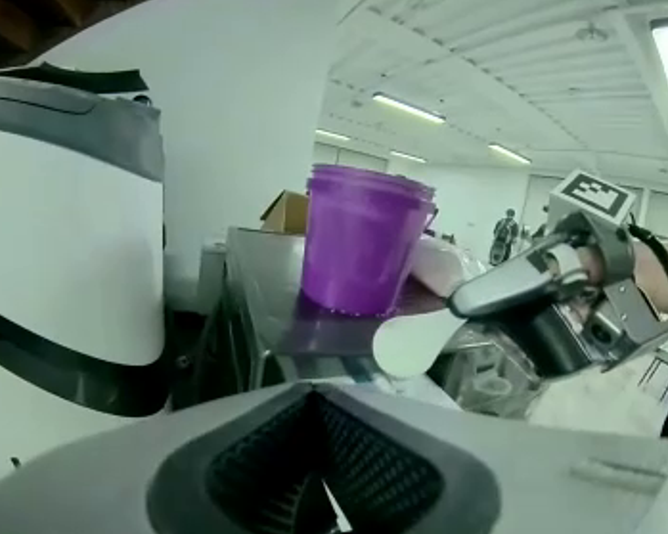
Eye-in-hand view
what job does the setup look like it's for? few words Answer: probably scooping or moving material
Can you tell if the spot at pixel (510, 322) is closer to the camera than the spot at (366, 242)? (Y/N) Answer: Y
What distance separates the spot at (366, 242) from the spot at pixel (94, 27)? Answer: 1641 millimetres
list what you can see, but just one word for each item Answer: bucket, box, lights, ceiling, wall, people, gripper, table
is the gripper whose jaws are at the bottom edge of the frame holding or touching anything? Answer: No clear object is held in the jaws at the bottom of the frame.
distance from camera to the scoop at (408, 343)? Answer: 209 millimetres
